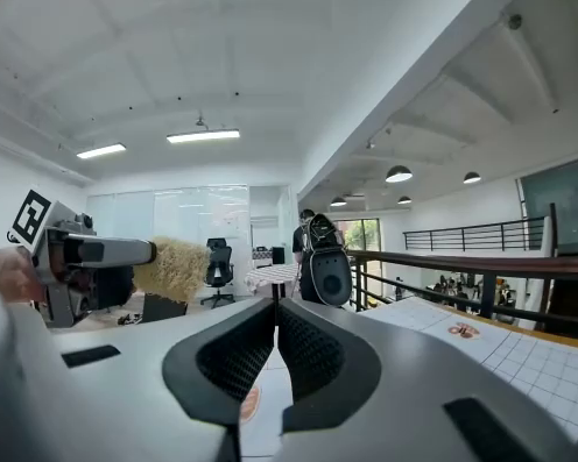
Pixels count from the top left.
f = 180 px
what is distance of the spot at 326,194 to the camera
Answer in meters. about 6.282 m
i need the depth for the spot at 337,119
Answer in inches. about 71.2 in
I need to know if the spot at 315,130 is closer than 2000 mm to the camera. no
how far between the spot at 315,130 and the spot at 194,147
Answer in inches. about 115.2 in
